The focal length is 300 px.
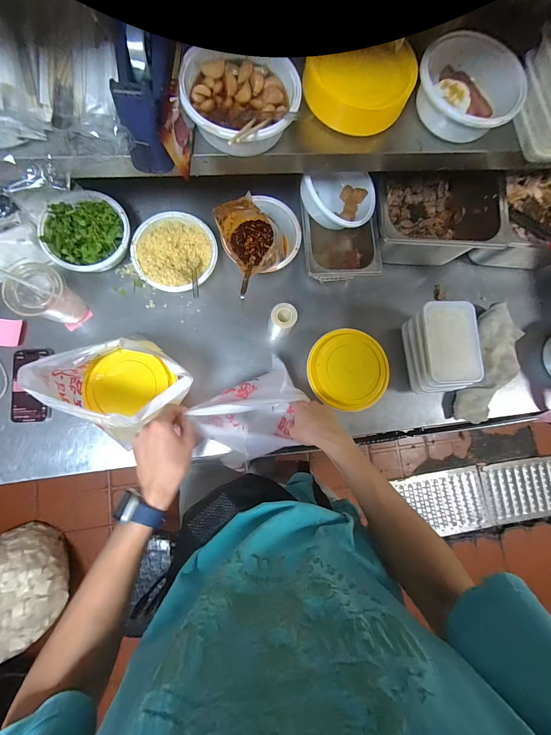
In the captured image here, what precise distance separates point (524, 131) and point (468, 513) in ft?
5.344

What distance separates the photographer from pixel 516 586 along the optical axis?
287 millimetres

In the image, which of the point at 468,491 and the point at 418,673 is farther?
the point at 468,491

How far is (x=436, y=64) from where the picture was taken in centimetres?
50.1

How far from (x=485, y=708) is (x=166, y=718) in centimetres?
21.1

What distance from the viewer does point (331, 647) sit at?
9.24 inches

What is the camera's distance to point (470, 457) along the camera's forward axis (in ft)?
5.116

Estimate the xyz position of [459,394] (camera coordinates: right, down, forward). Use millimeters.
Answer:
(416, 60, 673)

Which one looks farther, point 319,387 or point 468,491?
point 468,491

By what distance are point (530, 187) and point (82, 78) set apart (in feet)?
2.943

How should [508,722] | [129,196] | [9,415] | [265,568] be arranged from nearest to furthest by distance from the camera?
[508,722], [265,568], [9,415], [129,196]

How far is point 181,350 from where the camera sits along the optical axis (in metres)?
0.655

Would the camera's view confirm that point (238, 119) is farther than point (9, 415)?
No

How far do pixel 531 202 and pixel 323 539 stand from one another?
860 millimetres

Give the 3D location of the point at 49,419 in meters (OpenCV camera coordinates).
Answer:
(-0.458, 0.104, 0.604)

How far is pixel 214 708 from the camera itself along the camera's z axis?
199 mm

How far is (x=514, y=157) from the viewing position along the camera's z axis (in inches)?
21.36

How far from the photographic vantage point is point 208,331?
0.662 meters

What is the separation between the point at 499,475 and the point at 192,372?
1758 millimetres

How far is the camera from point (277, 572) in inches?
12.65

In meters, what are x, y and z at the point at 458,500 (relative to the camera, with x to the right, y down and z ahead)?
(0.940, 0.682, 1.528)

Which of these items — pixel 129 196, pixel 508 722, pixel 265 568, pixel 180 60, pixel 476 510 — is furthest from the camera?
pixel 476 510

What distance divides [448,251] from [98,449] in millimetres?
881
